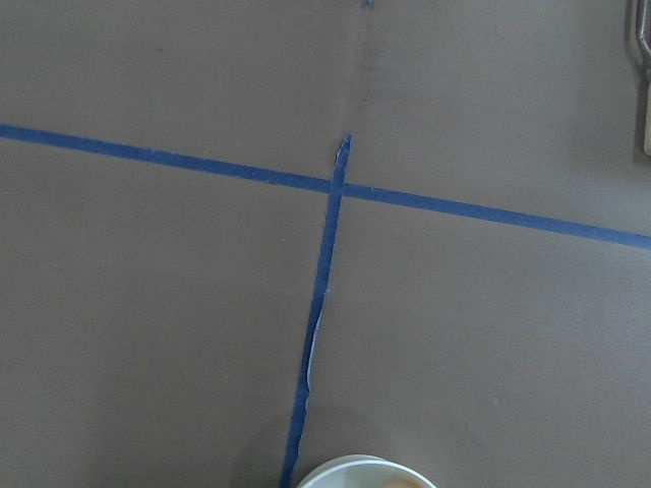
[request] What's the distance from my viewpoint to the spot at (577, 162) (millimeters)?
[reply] 366 millimeters
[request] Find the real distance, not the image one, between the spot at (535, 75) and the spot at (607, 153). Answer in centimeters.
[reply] 8.3 centimeters
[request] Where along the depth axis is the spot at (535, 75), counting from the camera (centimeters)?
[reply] 37.0 centimeters
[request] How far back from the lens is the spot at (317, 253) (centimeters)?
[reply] 33.8 centimeters
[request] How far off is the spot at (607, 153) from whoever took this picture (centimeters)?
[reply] 37.0 centimeters
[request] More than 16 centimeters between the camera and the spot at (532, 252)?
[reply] yes
